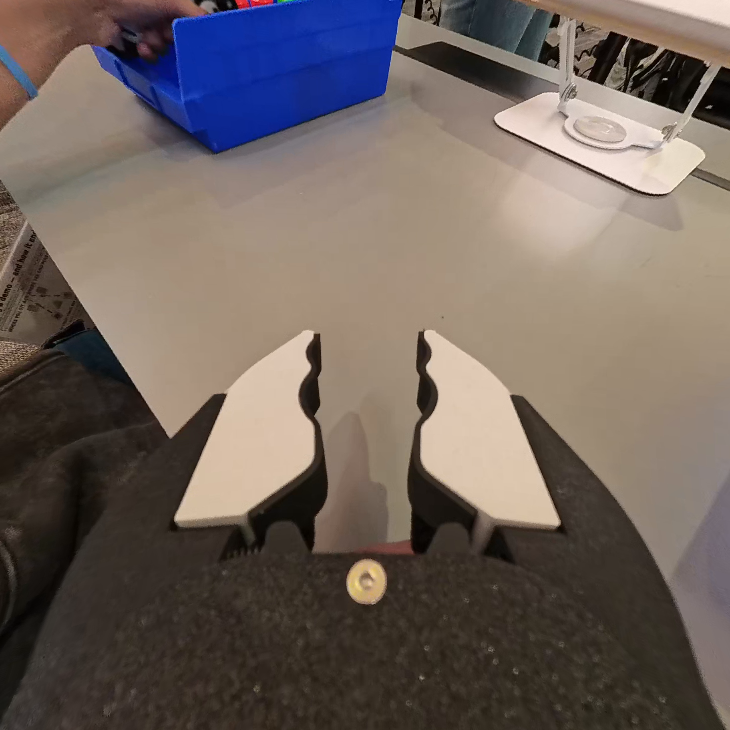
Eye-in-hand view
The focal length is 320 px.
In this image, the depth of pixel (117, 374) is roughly 350 mm.
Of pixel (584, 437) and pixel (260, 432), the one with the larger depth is pixel (584, 437).
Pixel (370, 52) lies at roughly 380 mm from the camera.
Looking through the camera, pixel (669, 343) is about 234 mm away.
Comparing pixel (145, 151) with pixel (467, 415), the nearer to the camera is pixel (467, 415).
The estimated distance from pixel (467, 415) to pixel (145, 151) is 429 mm.
